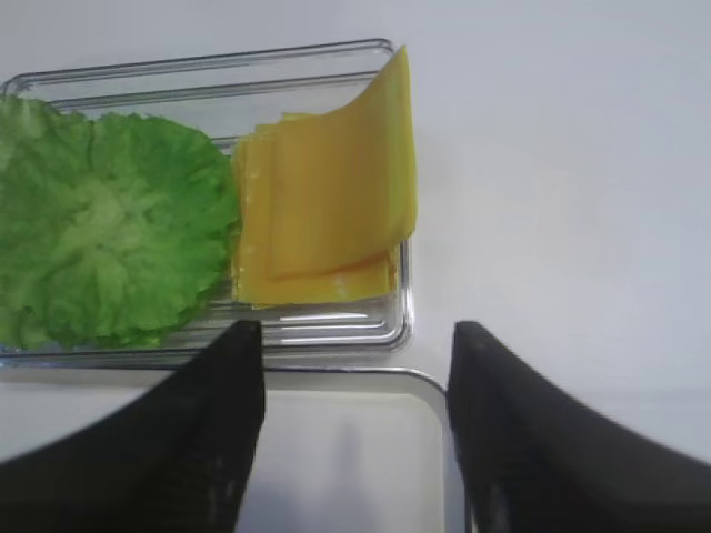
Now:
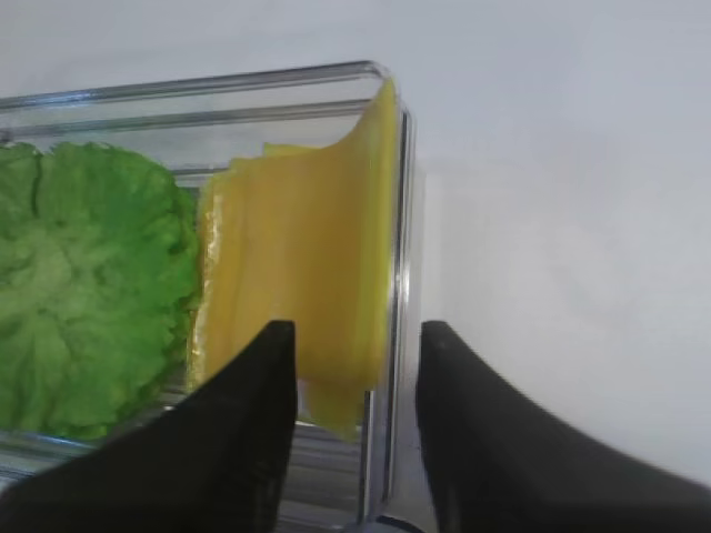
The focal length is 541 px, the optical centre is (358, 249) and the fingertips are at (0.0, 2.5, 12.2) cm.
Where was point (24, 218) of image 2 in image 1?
[82, 170]
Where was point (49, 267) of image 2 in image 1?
[105, 210]
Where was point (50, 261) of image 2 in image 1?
[105, 205]
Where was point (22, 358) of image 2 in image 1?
[86, 282]
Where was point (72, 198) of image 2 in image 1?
[122, 156]
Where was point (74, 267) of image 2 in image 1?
[126, 210]
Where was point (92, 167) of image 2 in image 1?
[138, 131]
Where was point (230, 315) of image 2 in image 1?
[269, 238]
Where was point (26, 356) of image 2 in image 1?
[89, 281]
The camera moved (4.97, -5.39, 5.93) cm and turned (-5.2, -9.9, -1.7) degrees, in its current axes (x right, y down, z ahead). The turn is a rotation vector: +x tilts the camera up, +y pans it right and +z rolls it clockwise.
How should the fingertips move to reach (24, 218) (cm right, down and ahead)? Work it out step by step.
Same point in image 1: (82, 170)
Lens distortion: small
Without the rotation = (82, 170) rotated by (5.2, 9.9, 1.7) degrees = (191, 120)
Disparity in x = 191 - 24 = 167 px
Pixels from centre = 191 - 358 = -167 px
Depth = (focal length × move right - pixels from centre × move ahead) / disparity = (541 × 4.97 - (-167) × 5.93) / 167 = (2688.77 - (-990.31)) / 167 = 3679.08 / 167 = 22.0 cm
Right of the camera ≈ -13.4 cm
Down from the camera ≈ -1.3 cm
From the fingertips = (right, down, depth) - fingertips = (-13.4, -1.3, 22.0) - (0.0, 2.5, 12.2) = (-13.4, -3.8, 9.8) cm
If I closed now, would that point be between the fingertips? no
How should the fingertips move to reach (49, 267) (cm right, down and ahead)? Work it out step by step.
Same point in image 1: (105, 210)
Lens distortion: small
Without the rotation = (105, 210) rotated by (5.2, 9.9, 1.7) degrees = (211, 158)
Disparity in x = 211 - 49 = 162 px
Pixels from centre = 211 - 358 = -147 px
Depth = (focal length × move right - pixels from centre × move ahead) / disparity = (541 × 4.97 - (-147) × 5.93) / 162 = (2688.77 - (-871.71)) / 162 = 3560.48 / 162 = 22.0 cm
Right of the camera ≈ -12.4 cm
Down from the camera ≈ 0.7 cm
From the fingertips = (right, down, depth) - fingertips = (-12.4, 0.7, 22.0) - (0.0, 2.5, 12.2) = (-12.4, -1.8, 9.8) cm
If I closed now, would that point be between the fingertips? no
